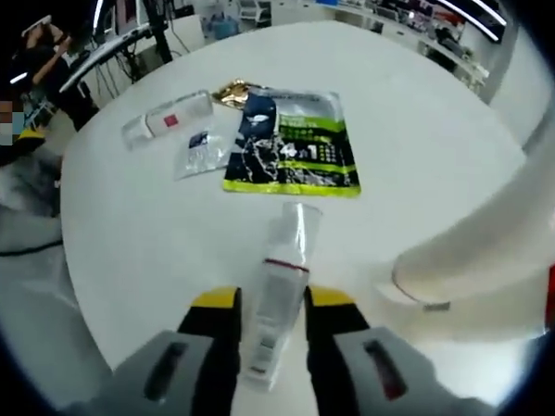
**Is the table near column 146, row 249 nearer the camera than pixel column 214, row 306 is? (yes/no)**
no

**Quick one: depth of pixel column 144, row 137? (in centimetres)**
18.7 cm

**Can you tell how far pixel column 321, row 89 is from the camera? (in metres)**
0.229 m

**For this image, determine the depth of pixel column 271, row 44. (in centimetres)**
33.2 cm

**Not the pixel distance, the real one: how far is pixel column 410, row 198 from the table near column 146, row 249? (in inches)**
9.6 in

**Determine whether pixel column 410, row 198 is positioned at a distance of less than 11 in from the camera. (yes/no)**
yes

